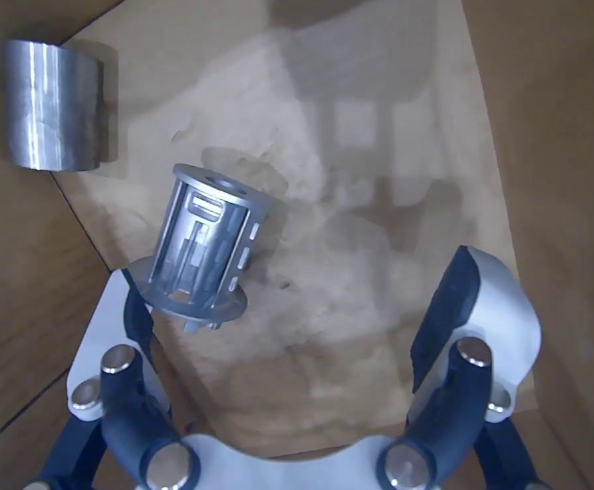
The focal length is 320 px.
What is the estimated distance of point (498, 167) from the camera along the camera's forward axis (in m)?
0.146

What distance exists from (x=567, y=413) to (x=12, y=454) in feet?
0.824

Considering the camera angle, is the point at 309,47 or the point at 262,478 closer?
the point at 262,478

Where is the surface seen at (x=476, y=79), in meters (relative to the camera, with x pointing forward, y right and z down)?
(0.133, 0.079, -0.072)

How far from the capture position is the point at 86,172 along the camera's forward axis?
0.176m

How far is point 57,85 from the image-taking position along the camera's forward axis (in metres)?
0.132

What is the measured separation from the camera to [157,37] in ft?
0.480

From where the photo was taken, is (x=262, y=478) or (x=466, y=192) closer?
(x=262, y=478)

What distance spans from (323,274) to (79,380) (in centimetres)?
11.9

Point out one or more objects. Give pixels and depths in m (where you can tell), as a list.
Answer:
- flange (199, 249)
- plain metal cylinder (52, 107): 0.134 m

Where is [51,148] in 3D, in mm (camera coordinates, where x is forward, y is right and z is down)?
(139, -110, -42)

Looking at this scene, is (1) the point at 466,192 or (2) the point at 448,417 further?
(1) the point at 466,192

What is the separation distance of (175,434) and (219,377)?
0.154 m

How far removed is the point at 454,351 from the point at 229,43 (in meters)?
0.153

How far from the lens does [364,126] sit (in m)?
0.148

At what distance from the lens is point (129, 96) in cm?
15.8

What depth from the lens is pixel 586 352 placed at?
0.381 feet

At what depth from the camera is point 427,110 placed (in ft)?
0.463
